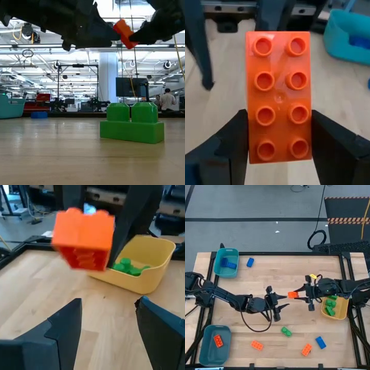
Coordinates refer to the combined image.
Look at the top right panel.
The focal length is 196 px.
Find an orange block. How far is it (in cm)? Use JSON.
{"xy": [278, 137], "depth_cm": 9.4}
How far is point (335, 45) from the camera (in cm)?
48.1
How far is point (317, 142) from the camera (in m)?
0.09
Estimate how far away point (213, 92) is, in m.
0.34
